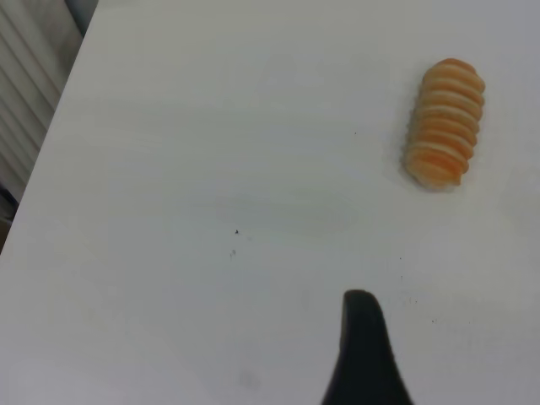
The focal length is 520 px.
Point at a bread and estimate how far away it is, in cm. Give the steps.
Position in the image: (445, 126)
Edges: (412, 117), (477, 131)
Apparent size = sqrt((477 - 412)^2 + (131 - 117)^2) = 66 px
True size: about 6.3 cm
Distance = focal length * true size / apparent size = 520 * 6.3 / 66 = 49.6 cm
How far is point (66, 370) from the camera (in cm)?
44.1
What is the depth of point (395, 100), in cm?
55.5
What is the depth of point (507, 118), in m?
0.543
